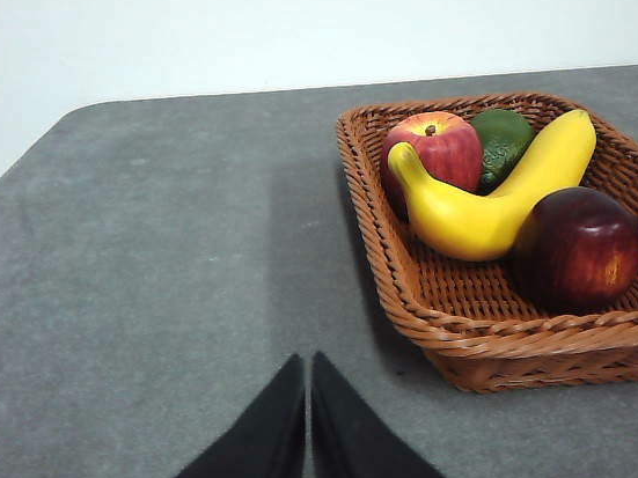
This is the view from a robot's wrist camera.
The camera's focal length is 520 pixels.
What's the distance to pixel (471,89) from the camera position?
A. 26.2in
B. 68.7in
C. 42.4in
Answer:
A
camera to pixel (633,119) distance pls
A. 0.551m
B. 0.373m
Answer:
A
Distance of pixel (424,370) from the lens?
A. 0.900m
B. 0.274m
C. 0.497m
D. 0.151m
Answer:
B
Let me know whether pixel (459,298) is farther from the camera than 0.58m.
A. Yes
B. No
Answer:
B
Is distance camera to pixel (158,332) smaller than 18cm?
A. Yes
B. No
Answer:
B
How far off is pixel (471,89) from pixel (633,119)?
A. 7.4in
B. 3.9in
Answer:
A
